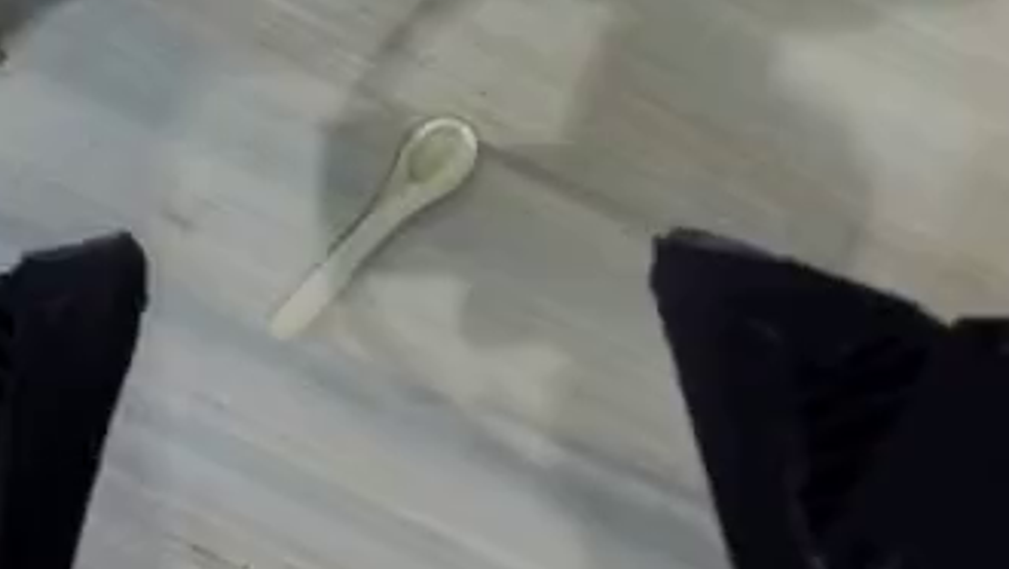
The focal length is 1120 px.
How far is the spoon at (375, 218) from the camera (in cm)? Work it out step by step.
True size ≈ 11.0 cm
Opposite edges: (271, 323), (470, 124)
Size in the image = √((470 − 271)² + (323 − 124)²) = 281 px
Depth = focal length × true size ÷ size in the image = 1120 × 11.0 ÷ 281 = 43.8 cm
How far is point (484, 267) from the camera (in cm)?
42.8
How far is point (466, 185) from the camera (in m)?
0.423
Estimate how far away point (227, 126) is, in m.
0.427
